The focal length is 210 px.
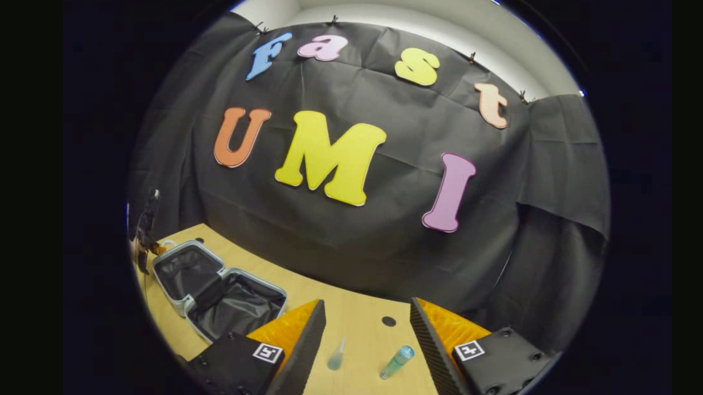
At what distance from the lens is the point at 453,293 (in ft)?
2.226

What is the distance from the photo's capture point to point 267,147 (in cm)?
75.0

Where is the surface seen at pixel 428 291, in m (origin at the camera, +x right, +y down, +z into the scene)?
(0.305, 0.428, 0.683)

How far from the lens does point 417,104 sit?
70.3cm

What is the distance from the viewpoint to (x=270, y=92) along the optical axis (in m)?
0.762

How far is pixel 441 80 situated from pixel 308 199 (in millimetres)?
822

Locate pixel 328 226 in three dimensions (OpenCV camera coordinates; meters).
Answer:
(-0.080, 0.115, 0.698)

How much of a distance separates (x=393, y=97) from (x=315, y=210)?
0.579 metres

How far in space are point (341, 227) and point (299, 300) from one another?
31.6 cm

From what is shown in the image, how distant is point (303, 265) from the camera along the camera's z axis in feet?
2.348

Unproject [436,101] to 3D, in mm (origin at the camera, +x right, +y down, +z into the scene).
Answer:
(343, -470, 703)

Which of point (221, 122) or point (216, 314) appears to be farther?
point (221, 122)

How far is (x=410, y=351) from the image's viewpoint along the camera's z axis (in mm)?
266

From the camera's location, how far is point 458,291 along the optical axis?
2.222ft

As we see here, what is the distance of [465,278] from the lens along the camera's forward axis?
2.218 ft

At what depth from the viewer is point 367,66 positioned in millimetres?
708

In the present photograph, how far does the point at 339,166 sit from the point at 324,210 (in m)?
0.180

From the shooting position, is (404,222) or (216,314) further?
(404,222)

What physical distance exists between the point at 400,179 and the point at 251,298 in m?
0.655

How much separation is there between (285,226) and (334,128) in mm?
446
